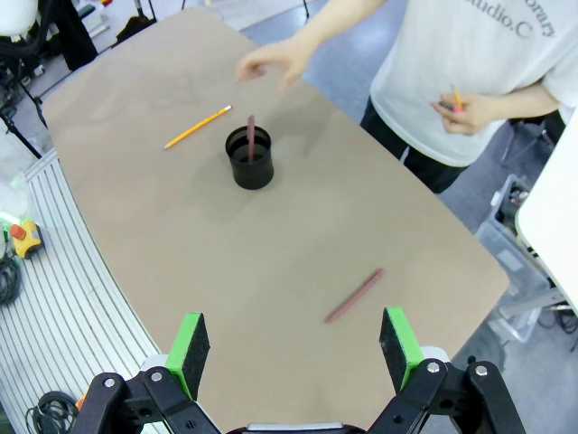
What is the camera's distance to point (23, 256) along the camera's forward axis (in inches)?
27.18

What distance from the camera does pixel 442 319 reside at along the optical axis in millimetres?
543

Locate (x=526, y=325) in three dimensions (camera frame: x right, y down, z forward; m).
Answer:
(1.188, 0.503, 1.286)

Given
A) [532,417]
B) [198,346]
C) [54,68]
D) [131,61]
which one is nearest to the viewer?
[198,346]

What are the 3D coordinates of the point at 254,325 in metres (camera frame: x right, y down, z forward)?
(-0.059, 0.173, 0.547)

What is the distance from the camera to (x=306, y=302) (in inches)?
22.07

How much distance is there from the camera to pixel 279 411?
49.1 centimetres

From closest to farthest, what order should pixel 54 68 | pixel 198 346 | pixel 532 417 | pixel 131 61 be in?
pixel 198 346
pixel 131 61
pixel 532 417
pixel 54 68

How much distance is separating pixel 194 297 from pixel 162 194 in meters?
0.23

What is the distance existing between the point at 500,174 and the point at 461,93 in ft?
4.72

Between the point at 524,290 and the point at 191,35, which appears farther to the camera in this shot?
the point at 524,290

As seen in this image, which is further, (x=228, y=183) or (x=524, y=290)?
(x=524, y=290)

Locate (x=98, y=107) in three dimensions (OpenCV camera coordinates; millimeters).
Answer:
(-508, -316, 739)

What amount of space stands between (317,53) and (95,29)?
2068 millimetres

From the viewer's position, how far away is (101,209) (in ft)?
2.07

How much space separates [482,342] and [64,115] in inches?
75.97

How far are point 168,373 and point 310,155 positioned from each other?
23.91 inches

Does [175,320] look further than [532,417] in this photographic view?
No

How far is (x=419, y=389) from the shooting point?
8.3 centimetres

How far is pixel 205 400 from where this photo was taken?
0.50 metres

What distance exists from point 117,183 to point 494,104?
0.81m

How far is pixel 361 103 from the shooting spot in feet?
6.27

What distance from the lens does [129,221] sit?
619mm
